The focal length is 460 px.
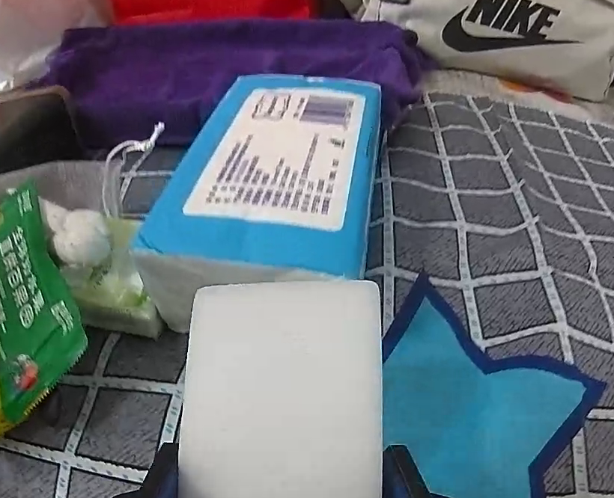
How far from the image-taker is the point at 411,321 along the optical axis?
21.1cm

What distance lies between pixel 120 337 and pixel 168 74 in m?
0.314

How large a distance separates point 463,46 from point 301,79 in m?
0.245

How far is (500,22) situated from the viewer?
39.2 cm

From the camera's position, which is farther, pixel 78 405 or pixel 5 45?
pixel 5 45

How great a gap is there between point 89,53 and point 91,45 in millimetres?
17

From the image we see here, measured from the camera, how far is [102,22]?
0.484 m

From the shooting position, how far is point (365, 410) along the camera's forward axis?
3.99 inches

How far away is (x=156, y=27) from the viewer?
46.3 cm

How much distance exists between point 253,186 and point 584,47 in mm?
413

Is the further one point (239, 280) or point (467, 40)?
point (467, 40)

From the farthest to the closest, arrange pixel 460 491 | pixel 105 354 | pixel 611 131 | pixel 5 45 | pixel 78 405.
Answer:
pixel 5 45 > pixel 611 131 > pixel 105 354 > pixel 78 405 > pixel 460 491

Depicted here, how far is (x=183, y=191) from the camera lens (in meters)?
0.193

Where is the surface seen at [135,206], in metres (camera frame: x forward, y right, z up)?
(0.280, -0.108, 0.030)

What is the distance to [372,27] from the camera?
0.428 m

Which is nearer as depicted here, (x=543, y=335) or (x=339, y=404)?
(x=339, y=404)

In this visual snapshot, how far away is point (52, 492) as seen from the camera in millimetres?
150

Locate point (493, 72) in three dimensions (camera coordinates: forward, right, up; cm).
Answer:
(43.3, 19.3, 19.3)

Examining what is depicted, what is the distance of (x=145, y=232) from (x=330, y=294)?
93 mm

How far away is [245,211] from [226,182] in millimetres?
22

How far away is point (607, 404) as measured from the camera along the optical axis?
0.557 feet

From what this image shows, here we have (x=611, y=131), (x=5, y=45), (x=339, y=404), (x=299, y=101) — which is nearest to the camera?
(x=339, y=404)

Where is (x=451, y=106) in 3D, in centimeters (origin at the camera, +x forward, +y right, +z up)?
(36.5, 12.1, 12.4)
